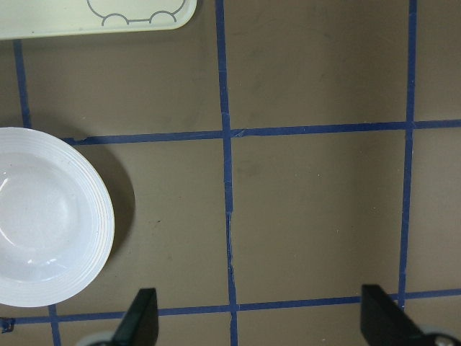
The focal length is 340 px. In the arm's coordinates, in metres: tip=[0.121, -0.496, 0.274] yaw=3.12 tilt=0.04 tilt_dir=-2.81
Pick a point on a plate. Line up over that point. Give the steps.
Plate: pixel (56, 212)
Where the gripper would land: (232, 197)
Error right in the picture ≈ -0.225 m
Error up in the picture ≈ -0.013 m
Picture right, in the arm's axes = (cos(yaw), sin(yaw)) = (cos(3.12), sin(3.12)) = (-1.000, 0.022)
Picture up, in the arm's axes = (-sin(yaw), cos(yaw)) = (-0.022, -1.000)
Move = error right · picture right + error up · picture up = -0.225 · (-1.000, 0.022) + (-0.013) · (-0.022, -1.000) = (0.225, 0.008) m
Goal = tip + move = (0.121, -0.496) + (0.225, 0.008) = (0.346, -0.488) m
Distance to move = √(0.225² + 0.008²) = 0.225 m
Lined up before moving (within 0.02 m)? 0.225 ≥ 0.02, so no
